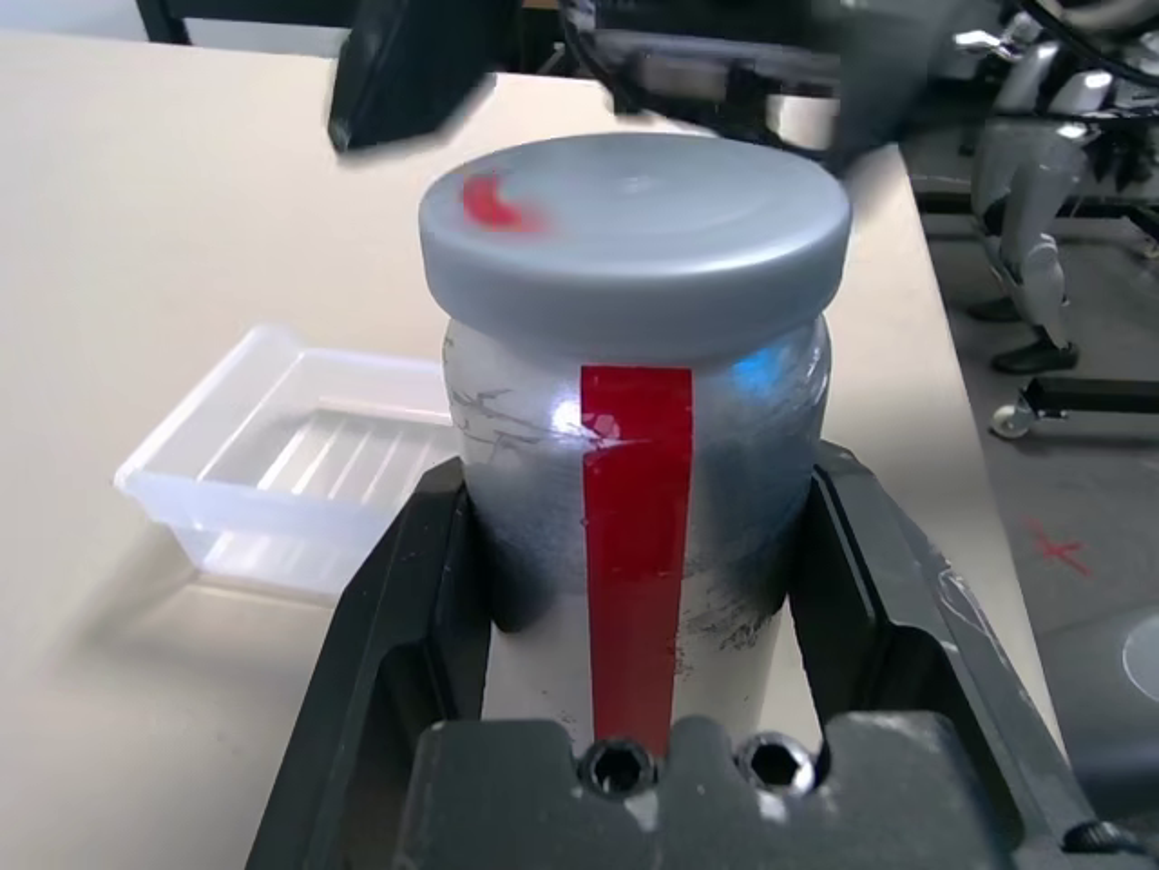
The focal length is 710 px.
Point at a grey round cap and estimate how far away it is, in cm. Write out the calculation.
Pixel: (613, 245)
Endpoints: (422, 249), (844, 249)
Size in pixels = 844 - 422 = 422 px
True size ~ 4.6 cm
Distance = focal length * true size / size in pixels = 710 * 4.6 / 422 = 7.7 cm
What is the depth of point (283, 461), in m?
0.268
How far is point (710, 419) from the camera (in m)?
0.079
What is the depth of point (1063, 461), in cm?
135.6
